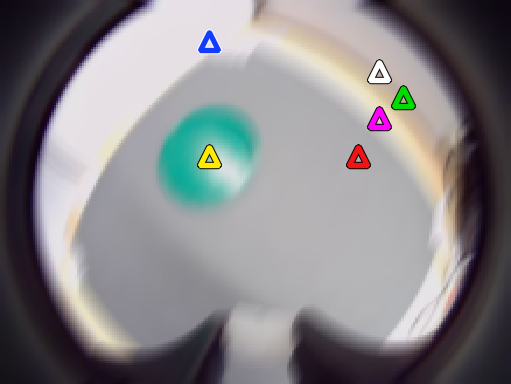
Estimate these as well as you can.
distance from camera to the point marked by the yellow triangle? Roughly 187 millimeters
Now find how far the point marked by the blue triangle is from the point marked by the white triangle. Roughly 240 millimeters
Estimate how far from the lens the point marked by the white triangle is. Roughly 204 millimeters
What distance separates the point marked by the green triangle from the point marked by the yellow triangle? Roughly 272 millimeters
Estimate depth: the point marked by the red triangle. Roughly 196 millimeters
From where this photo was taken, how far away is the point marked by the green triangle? Roughly 205 millimeters
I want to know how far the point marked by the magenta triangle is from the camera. Roughly 208 millimeters
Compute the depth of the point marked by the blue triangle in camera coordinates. Roughly 221 millimeters
